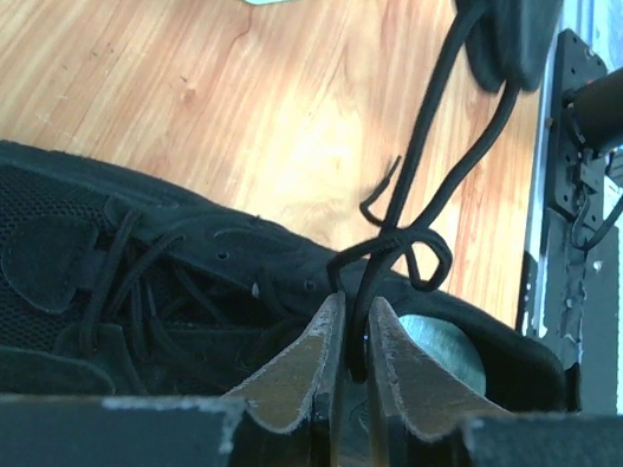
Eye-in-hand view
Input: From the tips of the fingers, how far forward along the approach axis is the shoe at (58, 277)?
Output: The shoe at (58, 277): 0.5 cm.
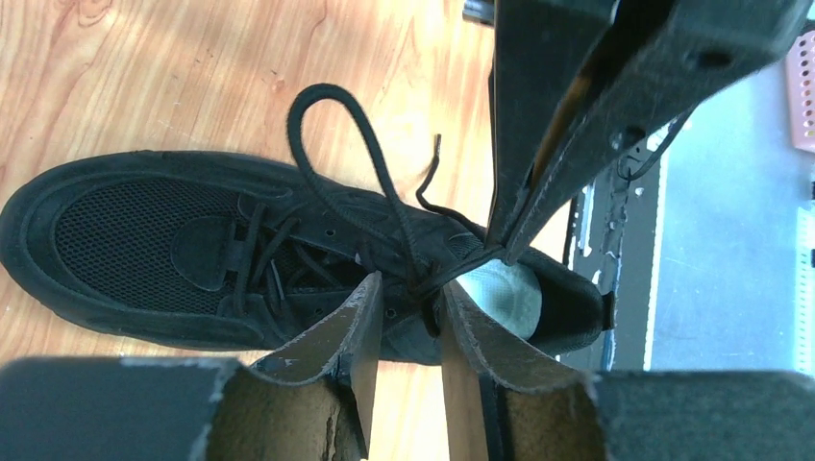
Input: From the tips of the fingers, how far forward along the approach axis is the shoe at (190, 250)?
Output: The shoe at (190, 250): 1.6 cm.
